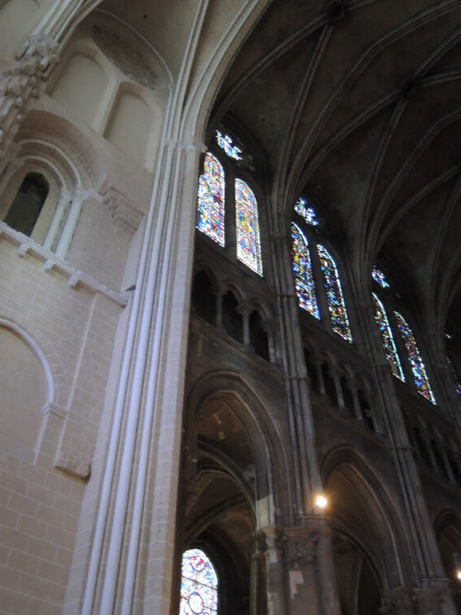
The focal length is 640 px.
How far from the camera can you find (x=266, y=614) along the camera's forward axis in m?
12.3

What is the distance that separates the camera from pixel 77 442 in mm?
6725

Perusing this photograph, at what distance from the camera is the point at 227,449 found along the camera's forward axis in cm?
1056

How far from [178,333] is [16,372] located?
2.00 metres

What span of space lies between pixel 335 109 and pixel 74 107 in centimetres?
770

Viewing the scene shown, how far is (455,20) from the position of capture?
15.1 m

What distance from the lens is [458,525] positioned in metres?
12.5

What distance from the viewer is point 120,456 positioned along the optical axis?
6.55m

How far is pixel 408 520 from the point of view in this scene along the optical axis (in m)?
10.8

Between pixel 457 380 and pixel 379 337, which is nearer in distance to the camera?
pixel 379 337

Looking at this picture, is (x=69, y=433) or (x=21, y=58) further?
(x=21, y=58)

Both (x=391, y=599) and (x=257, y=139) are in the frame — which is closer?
(x=391, y=599)

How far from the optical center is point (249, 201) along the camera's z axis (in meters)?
14.2

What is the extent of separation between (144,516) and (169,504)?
261mm

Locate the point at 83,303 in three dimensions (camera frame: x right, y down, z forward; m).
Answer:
(-1.83, -0.05, 7.98)

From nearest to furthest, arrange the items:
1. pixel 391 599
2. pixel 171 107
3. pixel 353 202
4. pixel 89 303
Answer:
pixel 89 303, pixel 391 599, pixel 171 107, pixel 353 202

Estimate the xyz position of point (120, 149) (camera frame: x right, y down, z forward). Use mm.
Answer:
(-1768, -2535, 10363)

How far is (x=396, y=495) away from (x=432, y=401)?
4.81m

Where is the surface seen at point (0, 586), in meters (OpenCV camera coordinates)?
(-1.92, 2.33, 5.28)

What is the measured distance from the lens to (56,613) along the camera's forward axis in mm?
5552

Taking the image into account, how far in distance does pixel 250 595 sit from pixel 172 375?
708 cm

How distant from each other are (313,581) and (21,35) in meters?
8.98

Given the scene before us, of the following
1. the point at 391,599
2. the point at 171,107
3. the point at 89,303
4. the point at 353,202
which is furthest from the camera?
the point at 353,202
